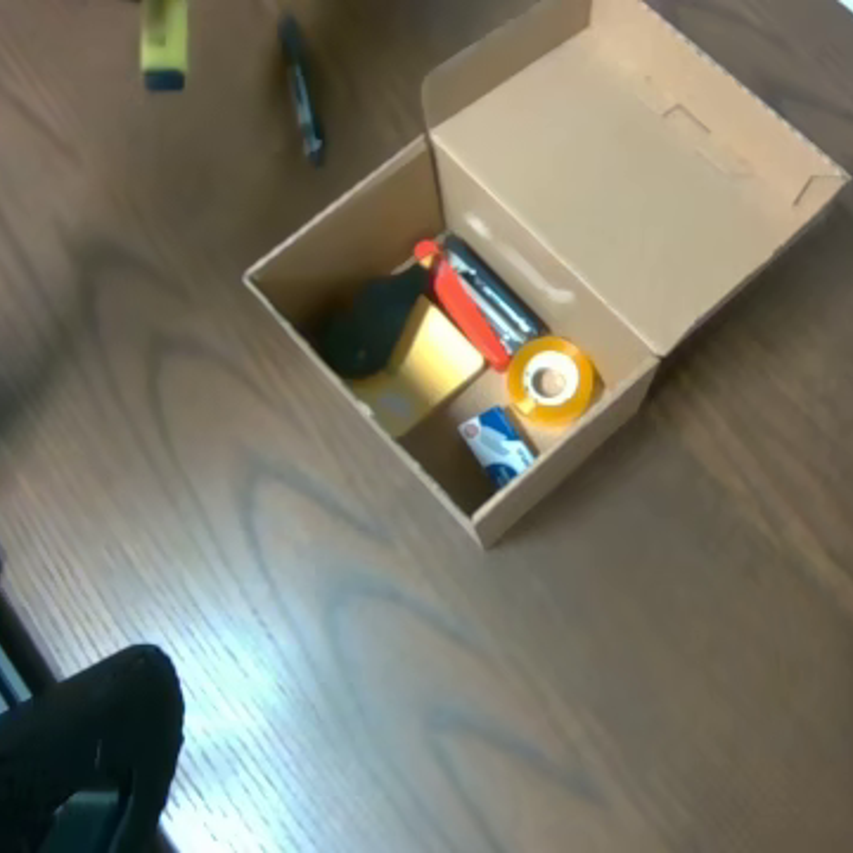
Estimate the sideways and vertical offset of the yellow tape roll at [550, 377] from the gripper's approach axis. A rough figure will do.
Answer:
7 mm right and 111 mm down.
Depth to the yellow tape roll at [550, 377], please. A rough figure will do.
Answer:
About 502 mm.
